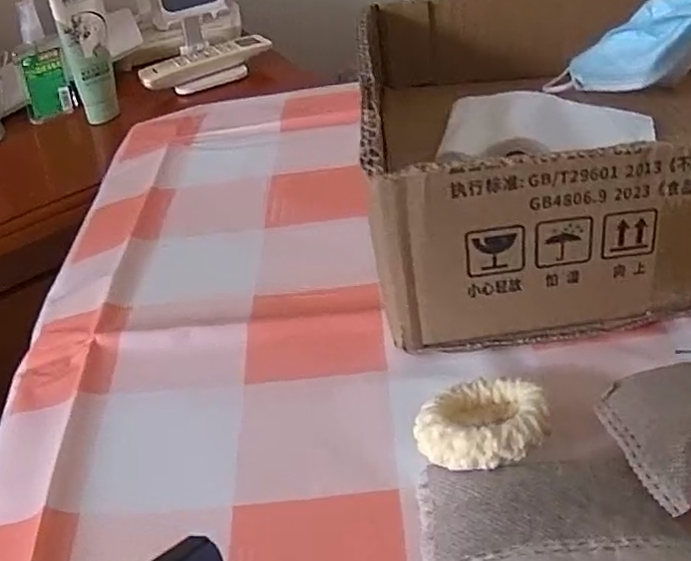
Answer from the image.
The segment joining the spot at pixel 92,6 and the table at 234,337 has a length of forty-eight centimetres.
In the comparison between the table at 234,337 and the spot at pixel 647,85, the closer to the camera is the table at 234,337.
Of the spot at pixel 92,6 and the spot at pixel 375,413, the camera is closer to the spot at pixel 375,413.
